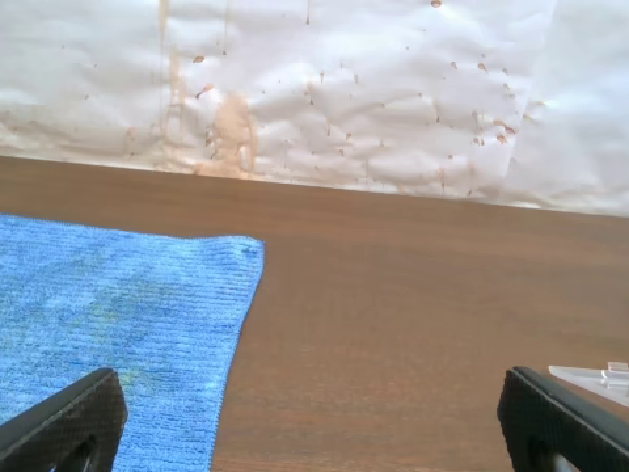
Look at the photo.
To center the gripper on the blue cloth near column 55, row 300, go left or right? Left.
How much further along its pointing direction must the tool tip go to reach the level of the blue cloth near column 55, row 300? About 21.3 cm.
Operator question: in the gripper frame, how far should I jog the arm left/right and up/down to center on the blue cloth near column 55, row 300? 22.4 cm left; 13.4 cm down.
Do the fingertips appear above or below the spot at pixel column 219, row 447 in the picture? Above.
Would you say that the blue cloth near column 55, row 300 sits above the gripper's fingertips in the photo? Yes.
